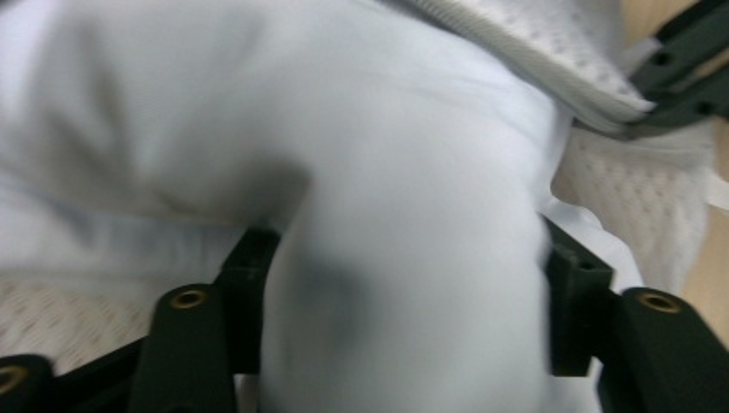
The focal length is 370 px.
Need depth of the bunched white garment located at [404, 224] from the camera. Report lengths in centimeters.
About 8.0 cm
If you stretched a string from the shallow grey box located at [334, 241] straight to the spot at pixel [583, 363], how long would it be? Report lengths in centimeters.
Not visible
